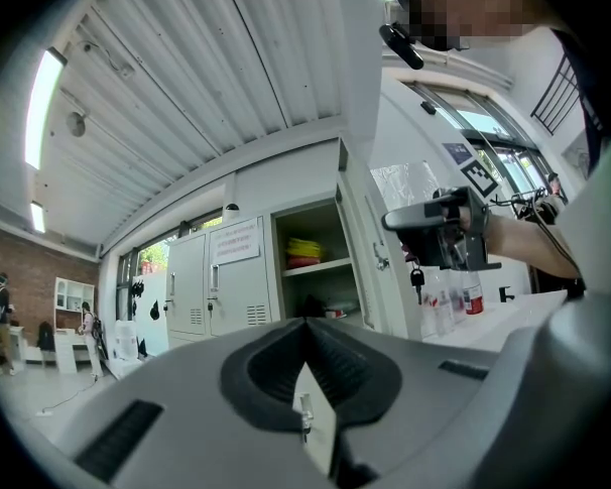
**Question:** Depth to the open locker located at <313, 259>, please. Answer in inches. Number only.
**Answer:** 25.6

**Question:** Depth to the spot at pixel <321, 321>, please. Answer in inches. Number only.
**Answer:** 4.0

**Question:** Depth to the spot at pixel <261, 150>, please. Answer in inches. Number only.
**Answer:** 45.6

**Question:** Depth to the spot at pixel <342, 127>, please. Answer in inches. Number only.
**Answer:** 41.1

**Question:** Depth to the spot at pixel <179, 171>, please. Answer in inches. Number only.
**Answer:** 50.9

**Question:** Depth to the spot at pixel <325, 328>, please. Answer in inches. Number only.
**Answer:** 3.6

